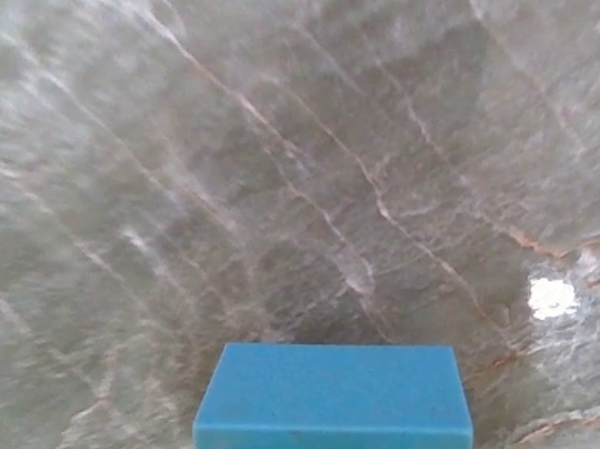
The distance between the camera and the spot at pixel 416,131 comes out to 88 mm.
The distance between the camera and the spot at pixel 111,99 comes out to 92 mm.
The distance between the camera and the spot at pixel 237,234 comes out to 95 mm.
